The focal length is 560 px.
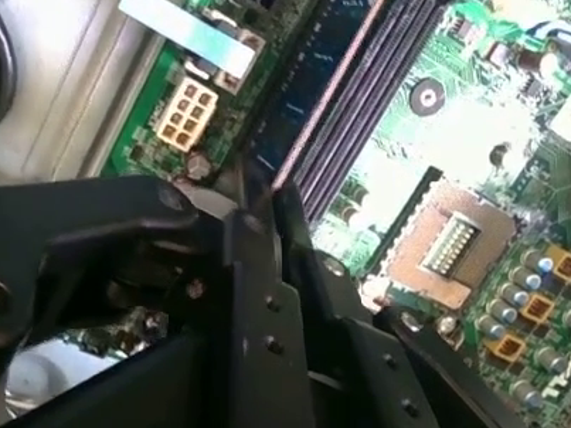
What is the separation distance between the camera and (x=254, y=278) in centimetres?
10.1

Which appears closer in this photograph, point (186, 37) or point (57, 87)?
point (186, 37)

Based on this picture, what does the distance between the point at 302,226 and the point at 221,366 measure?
62 mm

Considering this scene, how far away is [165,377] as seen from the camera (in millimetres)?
77

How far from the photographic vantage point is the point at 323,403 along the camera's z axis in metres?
0.087

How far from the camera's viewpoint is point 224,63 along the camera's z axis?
0.460 ft

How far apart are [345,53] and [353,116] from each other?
1.17 inches

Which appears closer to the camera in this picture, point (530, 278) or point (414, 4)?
point (414, 4)

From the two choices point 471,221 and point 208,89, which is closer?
point 208,89

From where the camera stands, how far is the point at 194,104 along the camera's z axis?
0.151 meters

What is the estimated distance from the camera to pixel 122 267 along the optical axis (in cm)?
10.1

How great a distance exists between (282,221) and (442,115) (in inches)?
3.13

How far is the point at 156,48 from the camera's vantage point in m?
0.159

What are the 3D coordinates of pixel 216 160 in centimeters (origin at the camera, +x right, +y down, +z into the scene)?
(-2.0, -1.5, 16.2)

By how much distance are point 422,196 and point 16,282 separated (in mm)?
147

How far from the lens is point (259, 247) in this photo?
0.116 metres

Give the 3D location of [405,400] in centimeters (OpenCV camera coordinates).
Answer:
(1.8, 2.8, 8.6)
